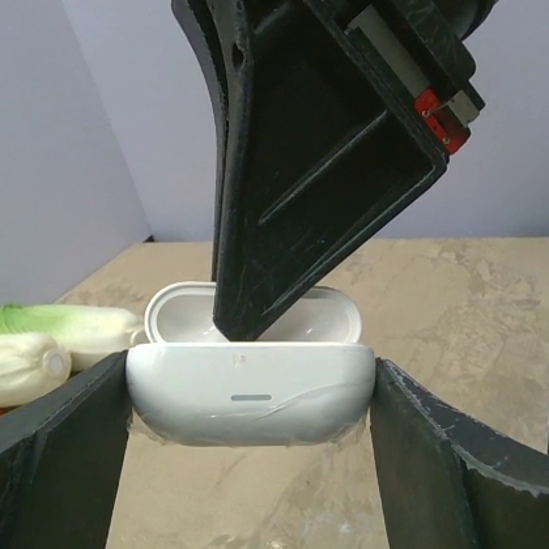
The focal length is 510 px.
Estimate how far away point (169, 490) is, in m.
0.418
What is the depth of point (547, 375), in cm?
43.2
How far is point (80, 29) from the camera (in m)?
0.814
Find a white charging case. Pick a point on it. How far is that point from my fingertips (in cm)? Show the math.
Where the fingertips would meet: pixel (250, 376), depth ≈ 14.8 cm
White charging case: pixel (294, 386), depth ≈ 12.9 cm
Forward = object depth − fingertip depth = 12.9 − 14.8 = -1.9 cm
Right of the fingertips ≈ 1.2 cm
Down from the fingertips ≈ -0.1 cm
Distance = √(forward² + right² + down²) = √((-1.9)² + 1.2² + (-0.1)²) = 2.2 cm
